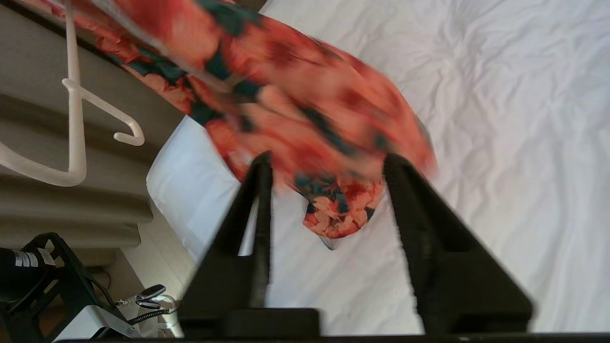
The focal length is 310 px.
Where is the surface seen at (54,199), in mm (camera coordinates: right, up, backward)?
(-1064, -117, -1283)

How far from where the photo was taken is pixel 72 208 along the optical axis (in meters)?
1.353

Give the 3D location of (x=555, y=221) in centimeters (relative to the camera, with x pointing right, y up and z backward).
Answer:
(39.4, -7.9, -47.6)

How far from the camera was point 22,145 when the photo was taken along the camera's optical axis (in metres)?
1.062

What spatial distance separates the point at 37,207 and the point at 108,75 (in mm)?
629

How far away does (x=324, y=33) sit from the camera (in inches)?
28.57

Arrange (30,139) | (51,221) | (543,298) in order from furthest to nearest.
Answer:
(51,221) → (30,139) → (543,298)

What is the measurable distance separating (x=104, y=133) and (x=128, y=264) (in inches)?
34.99

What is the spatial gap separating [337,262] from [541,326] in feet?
1.096

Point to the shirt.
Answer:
[310, 109]

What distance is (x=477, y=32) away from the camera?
587mm

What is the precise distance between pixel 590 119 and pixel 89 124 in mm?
1495

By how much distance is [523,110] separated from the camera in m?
0.527

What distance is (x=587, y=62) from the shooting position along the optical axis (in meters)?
0.505

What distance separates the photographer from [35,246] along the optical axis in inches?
24.04

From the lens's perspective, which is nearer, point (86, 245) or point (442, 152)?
point (442, 152)

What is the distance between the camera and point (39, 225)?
128.7 cm

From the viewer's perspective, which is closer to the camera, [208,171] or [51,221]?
[208,171]
